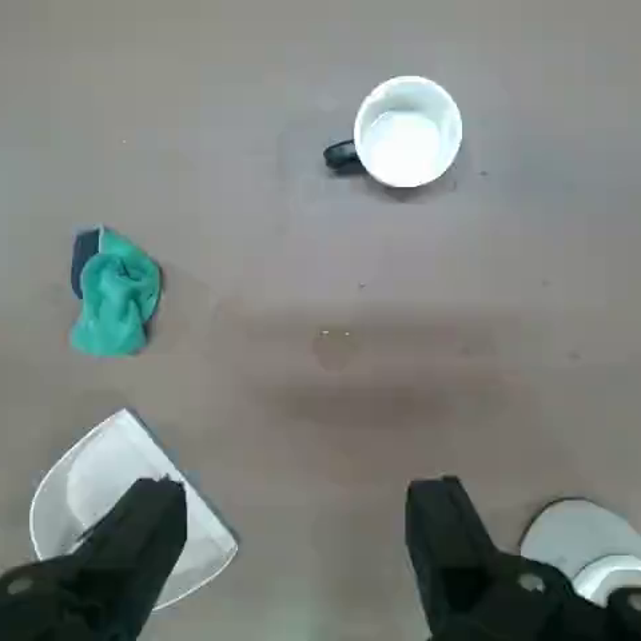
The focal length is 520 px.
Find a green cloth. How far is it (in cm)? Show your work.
Position in the image: (119, 279)
Opposite edges: (99, 355), (132, 244)
Size in the image = √((132 - 99)² + (355 - 244)²) = 116 px
Real size ≈ 12.7 cm
Distance = focal length · real size / size in the image = 520 · 12.7 / 116 = 56.9 cm
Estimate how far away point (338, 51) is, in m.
0.524
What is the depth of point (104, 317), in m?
0.548
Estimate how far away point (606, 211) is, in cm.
54.5
